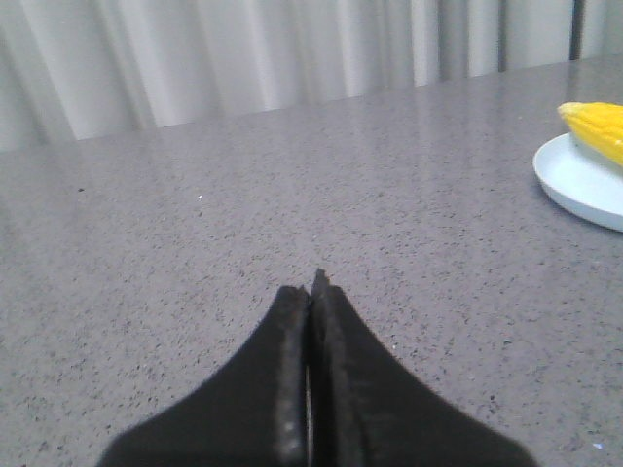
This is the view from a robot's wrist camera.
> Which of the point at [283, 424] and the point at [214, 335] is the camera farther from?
the point at [214, 335]
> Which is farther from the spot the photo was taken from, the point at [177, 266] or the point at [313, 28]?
the point at [313, 28]
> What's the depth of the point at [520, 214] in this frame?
around 15.1 inches
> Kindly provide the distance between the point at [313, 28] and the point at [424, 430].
around 27.7 inches
